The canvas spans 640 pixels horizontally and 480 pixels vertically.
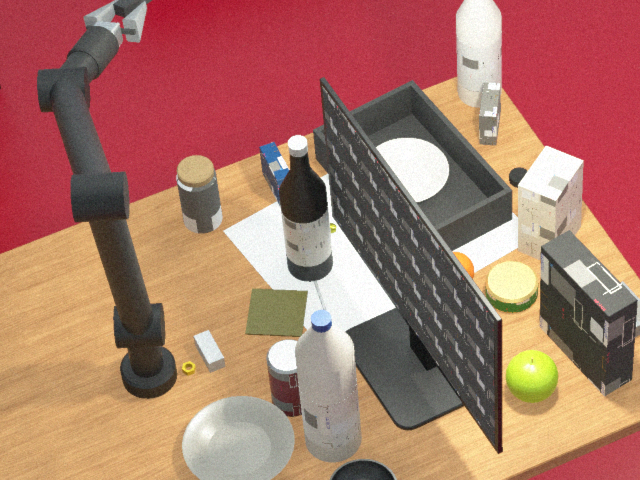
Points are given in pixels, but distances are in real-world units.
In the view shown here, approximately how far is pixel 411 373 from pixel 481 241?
296 millimetres

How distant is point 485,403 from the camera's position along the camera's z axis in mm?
3420

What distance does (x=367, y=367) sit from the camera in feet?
12.089

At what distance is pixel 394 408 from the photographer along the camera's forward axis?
3.632 m

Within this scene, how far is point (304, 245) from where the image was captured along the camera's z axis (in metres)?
3.740

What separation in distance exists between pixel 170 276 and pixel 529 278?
0.590 meters

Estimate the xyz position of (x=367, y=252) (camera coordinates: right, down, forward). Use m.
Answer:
(0.075, 0.020, 3.670)

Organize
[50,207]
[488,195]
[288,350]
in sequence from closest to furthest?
[288,350], [488,195], [50,207]

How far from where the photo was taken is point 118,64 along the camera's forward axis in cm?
512.2

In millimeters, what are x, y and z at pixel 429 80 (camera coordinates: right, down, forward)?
(236, -344, 5034)

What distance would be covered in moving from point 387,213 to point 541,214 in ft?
1.136

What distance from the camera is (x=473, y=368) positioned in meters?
3.404

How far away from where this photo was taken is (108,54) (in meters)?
3.668

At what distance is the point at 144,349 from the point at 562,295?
65.1cm

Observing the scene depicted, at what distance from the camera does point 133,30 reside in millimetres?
3714

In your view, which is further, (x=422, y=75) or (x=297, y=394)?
(x=422, y=75)

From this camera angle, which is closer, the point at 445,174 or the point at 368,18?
the point at 445,174
